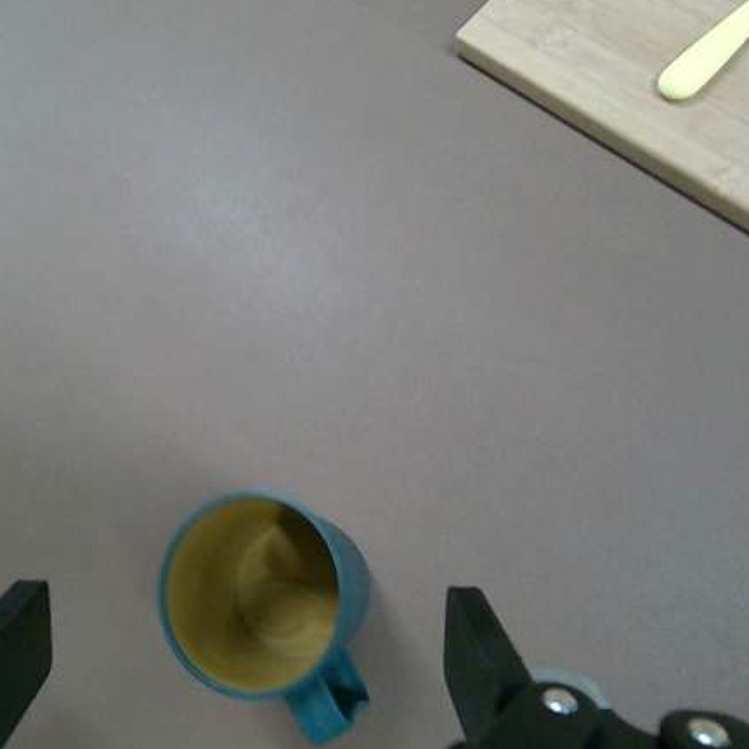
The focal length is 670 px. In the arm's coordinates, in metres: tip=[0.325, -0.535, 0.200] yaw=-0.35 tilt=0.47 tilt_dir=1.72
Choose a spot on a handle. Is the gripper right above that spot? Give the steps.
Handle: pixel (326, 701)
Spot straight below the gripper: (349, 607)
Error right in the picture ≈ -0.006 m
Error up in the picture ≈ -0.035 m
Picture right, in the arm's axes = (cos(yaw), sin(yaw)) = (cos(-0.35), sin(-0.35)) = (0.939, -0.343)
Picture up, in the arm's axes = (-sin(yaw), cos(yaw)) = (0.343, 0.939)
Move = error right × picture right + error up × picture up = -0.006 × (0.939, -0.343) + (-0.035) × (0.343, 0.939) = (-0.018, -0.031) m
Target = tip + move = (0.325, -0.535) + (-0.018, -0.031) = (0.307, -0.566) m
Length of the move = √((-0.018)² + (-0.031)²) = 0.036 m
Lined up (within 0.02 m)? 0.036 ≥ 0.02, so no
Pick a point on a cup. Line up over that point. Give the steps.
Cup: pixel (264, 586)
Spot straight below the gripper: (349, 607)
Error right in the picture ≈ -0.056 m
Error up in the picture ≈ 0.010 m
Picture right, in the arm's axes = (cos(yaw), sin(yaw)) = (cos(-0.35), sin(-0.35)) = (0.939, -0.343)
Picture up, in the arm's axes = (-sin(yaw), cos(yaw)) = (0.343, 0.939)
Move = error right × picture right + error up × picture up = -0.056 × (0.939, -0.343) + 0.010 × (0.343, 0.939) = (-0.049, 0.029) m
Target = tip + move = (0.325, -0.535) + (-0.049, 0.029) = (0.276, -0.506) m
Length of the move = √((-0.049)² + 0.029²) = 0.057 m
Lined up to begin with (within 0.02 m)? 0.057 ≥ 0.02, so no
